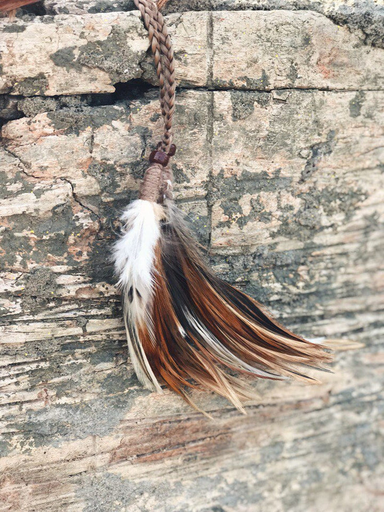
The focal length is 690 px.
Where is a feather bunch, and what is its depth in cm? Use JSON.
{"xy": [195, 314], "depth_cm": 30.2}
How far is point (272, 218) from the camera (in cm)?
32.8
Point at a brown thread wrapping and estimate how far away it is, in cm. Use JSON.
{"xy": [151, 183], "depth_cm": 28.8}
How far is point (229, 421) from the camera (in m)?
0.336
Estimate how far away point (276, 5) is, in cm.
30.9
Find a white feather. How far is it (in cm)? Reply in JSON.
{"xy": [138, 277], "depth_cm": 28.7}
